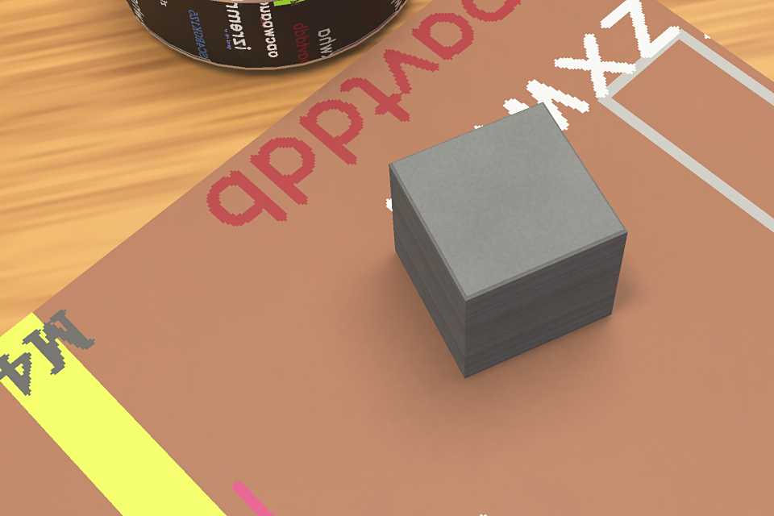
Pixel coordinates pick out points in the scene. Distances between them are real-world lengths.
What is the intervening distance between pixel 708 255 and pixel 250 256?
0.359 feet

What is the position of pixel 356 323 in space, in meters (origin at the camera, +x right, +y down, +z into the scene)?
(-0.007, 0.015, 0.328)

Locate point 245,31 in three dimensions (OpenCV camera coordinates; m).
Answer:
(-0.035, -0.056, 0.350)

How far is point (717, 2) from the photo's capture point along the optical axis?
0.373m

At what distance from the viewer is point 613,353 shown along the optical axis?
32.2 centimetres

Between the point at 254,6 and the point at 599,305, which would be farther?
the point at 254,6

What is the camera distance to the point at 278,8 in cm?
34.3

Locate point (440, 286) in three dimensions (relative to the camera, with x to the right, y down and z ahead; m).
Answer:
(0.012, 0.006, 0.305)

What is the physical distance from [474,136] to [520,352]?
0.168 feet

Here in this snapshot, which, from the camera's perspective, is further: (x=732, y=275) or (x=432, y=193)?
(x=732, y=275)

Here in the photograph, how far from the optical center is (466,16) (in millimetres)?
374

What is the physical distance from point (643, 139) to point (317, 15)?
0.087m

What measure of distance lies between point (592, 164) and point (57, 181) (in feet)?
0.439

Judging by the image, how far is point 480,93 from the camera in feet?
1.184

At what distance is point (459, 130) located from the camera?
35.5 centimetres

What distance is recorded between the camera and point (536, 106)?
1.021 feet

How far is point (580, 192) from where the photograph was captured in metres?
0.299

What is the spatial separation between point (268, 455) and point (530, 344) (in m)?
0.064

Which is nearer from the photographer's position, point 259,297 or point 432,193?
point 432,193

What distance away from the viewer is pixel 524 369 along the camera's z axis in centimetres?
32.0

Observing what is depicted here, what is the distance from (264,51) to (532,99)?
0.069m
